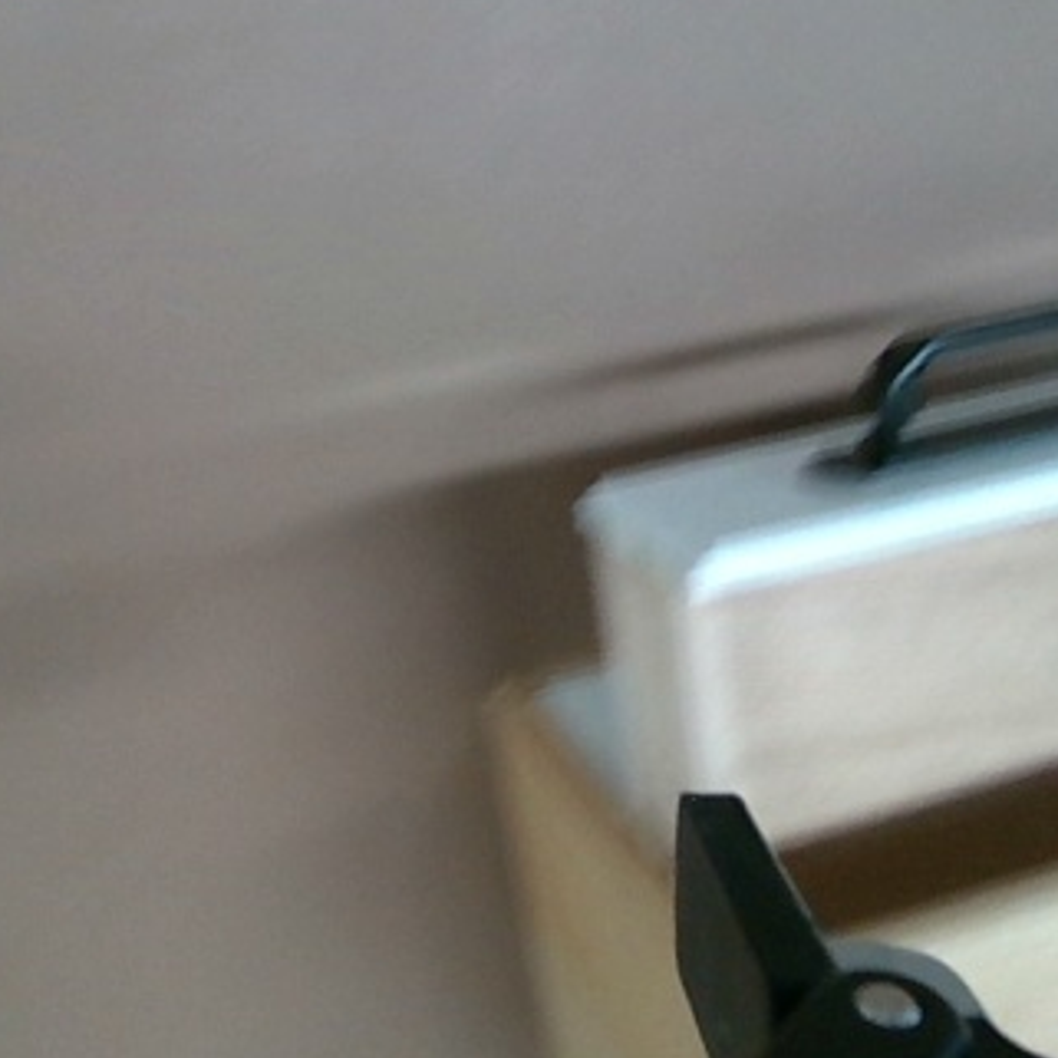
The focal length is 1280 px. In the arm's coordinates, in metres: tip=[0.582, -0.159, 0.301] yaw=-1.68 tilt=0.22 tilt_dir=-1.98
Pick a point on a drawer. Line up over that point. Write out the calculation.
Drawer: pixel (1036, 604)
Going straight down, the gripper lands at: (181, 389)
Gap right in the picture ≈ 0.257 m
Gap up in the picture ≈ -0.062 m
Picture right, in the arm's axes = (cos(yaw), sin(yaw)) = (cos(-1.68), sin(-1.68)) = (-0.109, -0.994)
Picture up, in the arm's axes = (-sin(yaw), cos(yaw)) = (0.994, -0.109)
Move = gap right · picture right + gap up · picture up = 0.257 · (-0.109, -0.994) + (-0.062) · (0.994, -0.109) = (-0.090, -0.249) m
Target = tip + move = (0.582, -0.159) + (-0.090, -0.249) = (0.492, -0.408) m
Length of the move = √((-0.090)² + (-0.249)²) = 0.265 m
Lined up before the move (within 0.02 m)? 0.265 ≥ 0.02, so no
